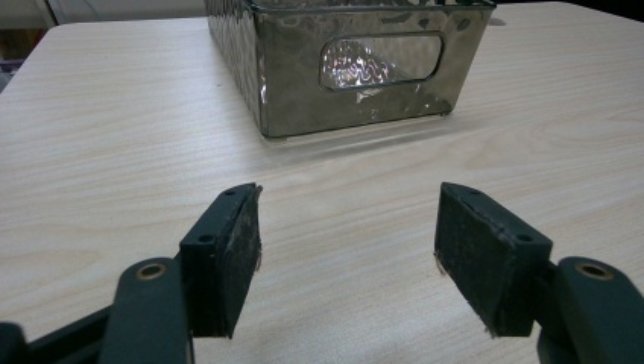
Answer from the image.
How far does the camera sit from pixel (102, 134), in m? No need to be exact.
0.21 m
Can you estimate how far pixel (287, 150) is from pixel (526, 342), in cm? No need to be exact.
15 cm
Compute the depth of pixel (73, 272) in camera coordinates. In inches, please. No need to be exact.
5 in
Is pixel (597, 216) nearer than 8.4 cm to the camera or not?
nope
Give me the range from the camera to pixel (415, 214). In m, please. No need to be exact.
0.17 m
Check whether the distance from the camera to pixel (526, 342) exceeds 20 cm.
nope
